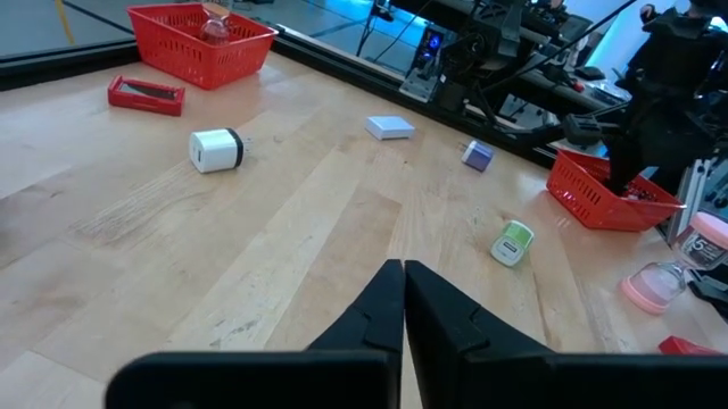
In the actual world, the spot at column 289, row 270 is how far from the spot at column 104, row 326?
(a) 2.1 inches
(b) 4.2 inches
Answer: (b) 4.2 inches
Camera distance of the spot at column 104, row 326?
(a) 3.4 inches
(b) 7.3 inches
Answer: (b) 7.3 inches
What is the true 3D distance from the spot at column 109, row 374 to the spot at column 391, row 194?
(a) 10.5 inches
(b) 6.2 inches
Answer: (a) 10.5 inches
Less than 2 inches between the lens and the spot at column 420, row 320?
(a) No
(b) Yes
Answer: (a) No
